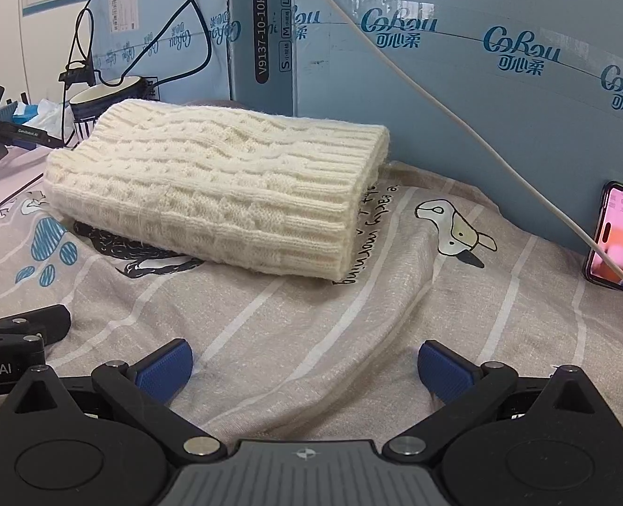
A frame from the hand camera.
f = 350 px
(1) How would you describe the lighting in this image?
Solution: Bright and fairly even
(2) Give me the range from the camera to the spot at pixel x=364, y=184. Answer in a sentence.
Solution: The camera is 17.3 cm from the spot at pixel x=364, y=184.
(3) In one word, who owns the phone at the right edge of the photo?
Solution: Unknown
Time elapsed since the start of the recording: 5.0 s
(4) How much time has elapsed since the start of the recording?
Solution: 5.0 s
(5) Is the camera more than 10 cm away from the spot at x=454, y=233?
Solution: Yep.
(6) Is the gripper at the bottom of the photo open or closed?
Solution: The gripper is open.
